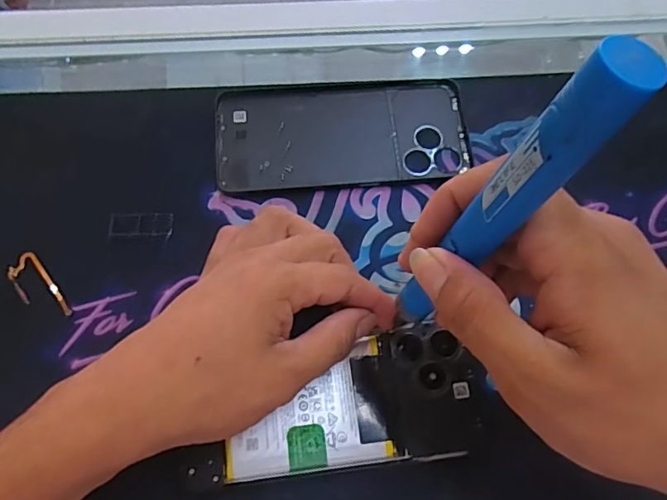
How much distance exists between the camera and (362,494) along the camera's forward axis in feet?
0.898

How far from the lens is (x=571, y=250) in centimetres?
17.2

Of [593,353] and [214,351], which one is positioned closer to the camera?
[593,353]

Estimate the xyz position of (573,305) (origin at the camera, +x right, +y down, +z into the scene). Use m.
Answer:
(0.079, 0.018, 0.169)

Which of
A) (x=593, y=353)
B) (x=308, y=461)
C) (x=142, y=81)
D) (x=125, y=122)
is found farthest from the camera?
(x=142, y=81)

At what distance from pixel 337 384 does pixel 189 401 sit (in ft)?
0.305

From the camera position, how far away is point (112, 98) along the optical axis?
0.339 m

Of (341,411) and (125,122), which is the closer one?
(341,411)

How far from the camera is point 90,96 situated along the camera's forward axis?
13.39 inches

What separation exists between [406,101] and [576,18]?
152 mm

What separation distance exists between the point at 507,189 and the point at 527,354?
0.180 feet

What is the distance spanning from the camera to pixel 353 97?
358 millimetres

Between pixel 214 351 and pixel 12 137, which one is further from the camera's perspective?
pixel 12 137

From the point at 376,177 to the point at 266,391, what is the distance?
0.534 feet

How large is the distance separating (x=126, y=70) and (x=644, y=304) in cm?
36.7

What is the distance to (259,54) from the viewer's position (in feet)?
1.311

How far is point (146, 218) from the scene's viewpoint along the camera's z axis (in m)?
0.320

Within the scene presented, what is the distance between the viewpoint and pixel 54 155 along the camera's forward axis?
33.3 centimetres

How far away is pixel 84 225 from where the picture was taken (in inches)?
12.47

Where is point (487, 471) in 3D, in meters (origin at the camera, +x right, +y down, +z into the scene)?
(0.083, 0.118, 0.275)

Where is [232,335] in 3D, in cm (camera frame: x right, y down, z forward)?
(-4.4, 3.7, 22.5)

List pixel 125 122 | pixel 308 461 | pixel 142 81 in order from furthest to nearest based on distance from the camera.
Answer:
1. pixel 142 81
2. pixel 125 122
3. pixel 308 461

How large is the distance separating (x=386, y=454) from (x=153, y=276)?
0.555ft
